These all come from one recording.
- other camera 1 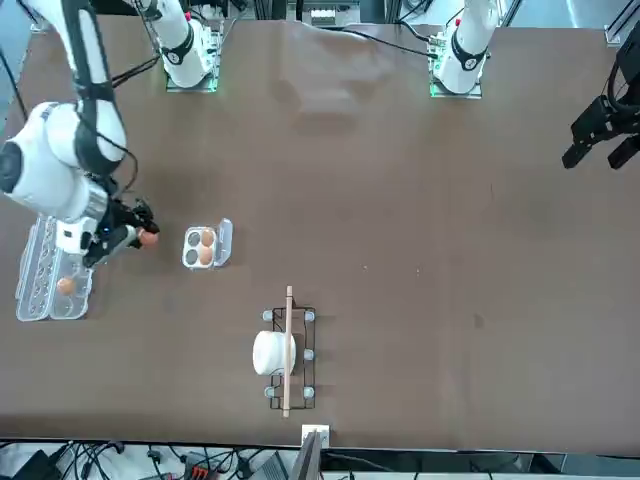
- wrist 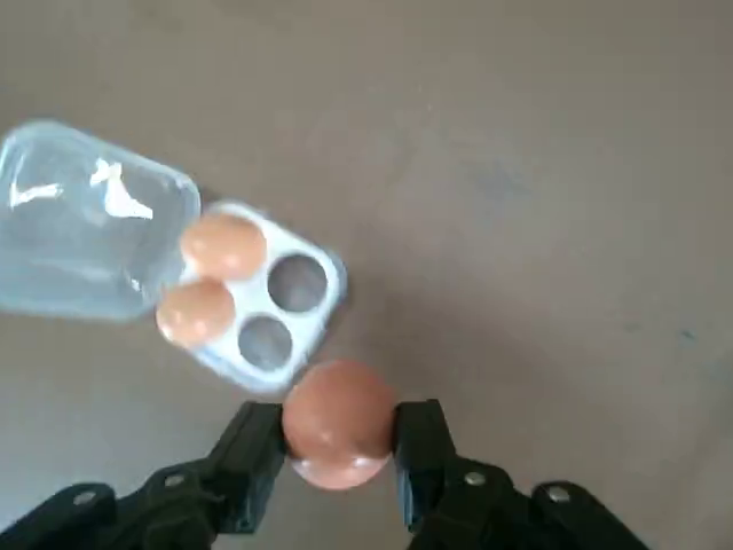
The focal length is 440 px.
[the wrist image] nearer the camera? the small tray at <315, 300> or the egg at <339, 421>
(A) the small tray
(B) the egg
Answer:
B
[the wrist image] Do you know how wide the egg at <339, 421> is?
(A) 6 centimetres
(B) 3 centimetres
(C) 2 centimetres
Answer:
B
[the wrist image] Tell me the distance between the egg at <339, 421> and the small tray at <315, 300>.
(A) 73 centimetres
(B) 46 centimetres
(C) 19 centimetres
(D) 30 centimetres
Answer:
C
